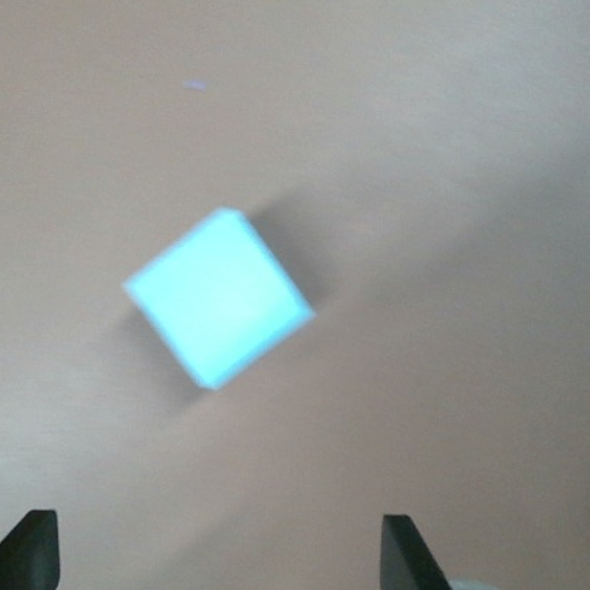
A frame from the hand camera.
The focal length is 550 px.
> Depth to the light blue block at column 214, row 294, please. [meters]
The depth is 0.255 m.
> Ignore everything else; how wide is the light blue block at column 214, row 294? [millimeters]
That'd be about 63 mm.
